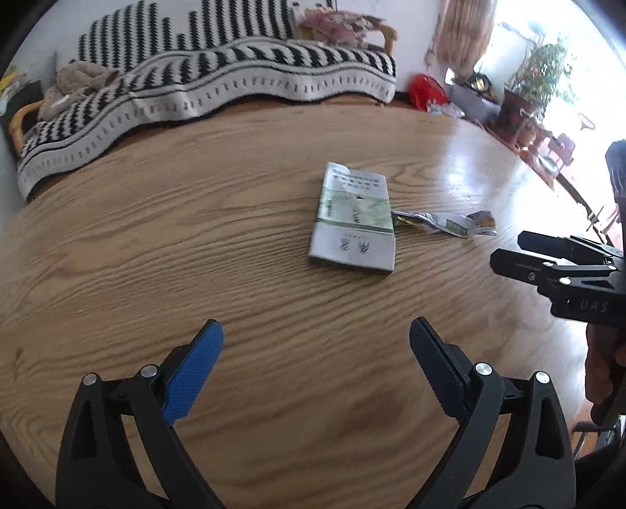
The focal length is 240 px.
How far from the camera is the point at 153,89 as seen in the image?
1.599ft

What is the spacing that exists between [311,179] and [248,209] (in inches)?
2.63

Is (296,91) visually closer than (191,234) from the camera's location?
No

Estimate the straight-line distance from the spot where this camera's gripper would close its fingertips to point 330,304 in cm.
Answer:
1.9

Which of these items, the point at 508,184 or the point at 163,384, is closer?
the point at 163,384

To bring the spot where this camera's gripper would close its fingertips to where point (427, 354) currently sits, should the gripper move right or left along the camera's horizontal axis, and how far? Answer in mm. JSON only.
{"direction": "right", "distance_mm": 47}

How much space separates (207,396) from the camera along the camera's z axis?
0.106 m

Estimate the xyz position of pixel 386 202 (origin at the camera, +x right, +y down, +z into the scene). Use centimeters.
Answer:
(5.9, -4.2, 18.6)

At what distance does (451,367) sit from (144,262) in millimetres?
196

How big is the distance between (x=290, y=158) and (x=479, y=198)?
0.228 meters

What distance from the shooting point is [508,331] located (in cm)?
14.0

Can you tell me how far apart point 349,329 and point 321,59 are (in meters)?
0.920

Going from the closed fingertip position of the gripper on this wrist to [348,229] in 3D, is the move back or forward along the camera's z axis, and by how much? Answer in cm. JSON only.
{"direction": "forward", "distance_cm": 3.3}

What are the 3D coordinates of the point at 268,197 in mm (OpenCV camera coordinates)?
(-38, -48, 197)

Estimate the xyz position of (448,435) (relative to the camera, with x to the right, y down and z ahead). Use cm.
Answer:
(8.3, 11.1, 9.8)

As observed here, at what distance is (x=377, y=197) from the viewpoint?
188 millimetres

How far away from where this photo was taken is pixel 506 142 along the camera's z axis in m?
1.576

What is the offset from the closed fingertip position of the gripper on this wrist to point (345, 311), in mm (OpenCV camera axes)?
(20, 0, 14)

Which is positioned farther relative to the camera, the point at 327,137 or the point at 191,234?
the point at 327,137

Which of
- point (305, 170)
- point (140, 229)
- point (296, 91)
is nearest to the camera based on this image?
point (140, 229)

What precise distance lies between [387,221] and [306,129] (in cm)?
18.4

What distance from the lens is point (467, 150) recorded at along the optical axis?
0.320 meters

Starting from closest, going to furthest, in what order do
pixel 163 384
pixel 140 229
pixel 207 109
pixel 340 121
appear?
pixel 163 384, pixel 140 229, pixel 340 121, pixel 207 109

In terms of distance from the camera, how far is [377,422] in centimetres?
10.5

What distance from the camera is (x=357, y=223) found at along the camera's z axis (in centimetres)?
16.8

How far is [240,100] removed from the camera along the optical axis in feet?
2.171

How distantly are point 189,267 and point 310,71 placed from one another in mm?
844
